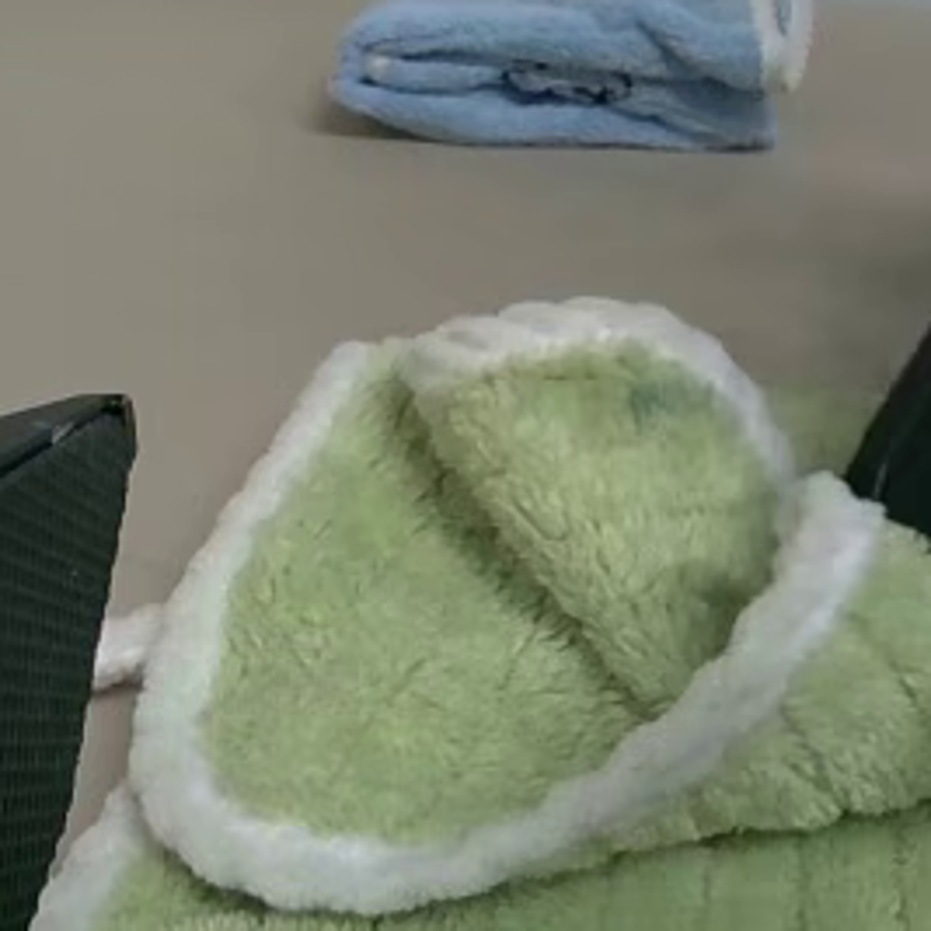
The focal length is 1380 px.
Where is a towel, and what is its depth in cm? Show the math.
Pixel: (577, 36)
Opposite edges: (348, 32), (808, 43)
Size in pixels = √((808 - 348)² + (43 - 32)²) = 460 px
True size ≈ 15.1 cm
Depth = focal length × true size / size in pixels = 1380 × 15.1 / 460 = 45.3 cm
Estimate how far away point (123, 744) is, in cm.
19.2
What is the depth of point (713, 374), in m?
0.212
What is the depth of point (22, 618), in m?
0.081
